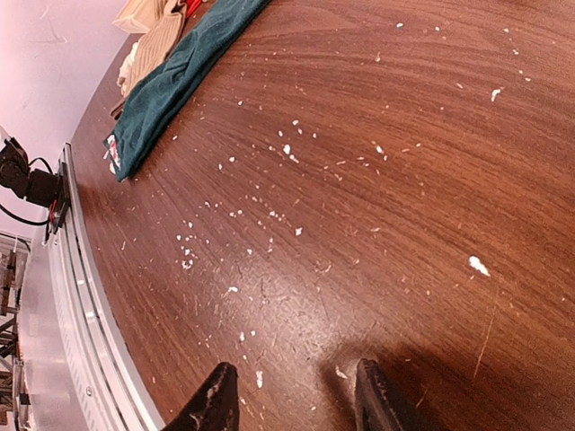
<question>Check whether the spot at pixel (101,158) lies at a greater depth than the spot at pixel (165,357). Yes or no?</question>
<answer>yes</answer>
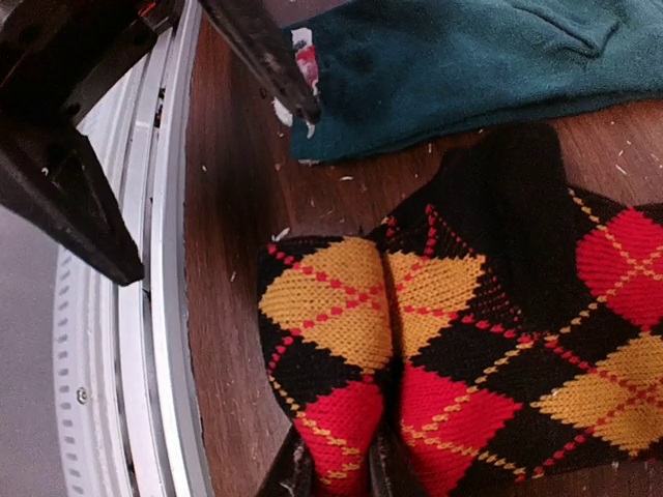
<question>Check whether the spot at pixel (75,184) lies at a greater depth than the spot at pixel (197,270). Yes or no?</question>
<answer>no</answer>
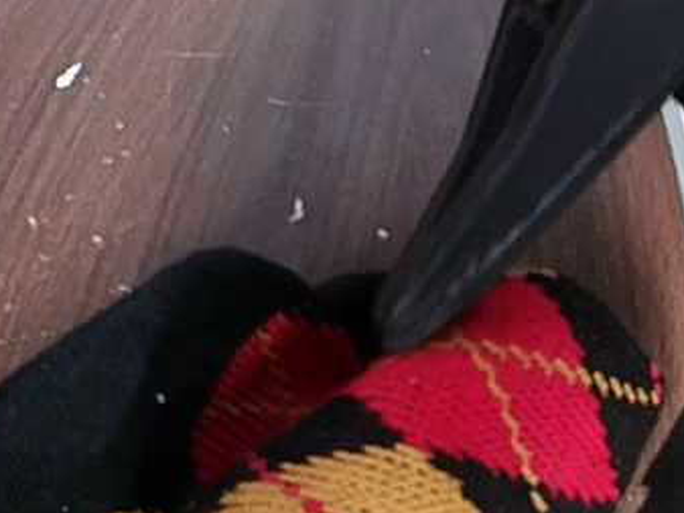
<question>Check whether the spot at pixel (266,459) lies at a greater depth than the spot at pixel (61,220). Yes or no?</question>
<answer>no</answer>
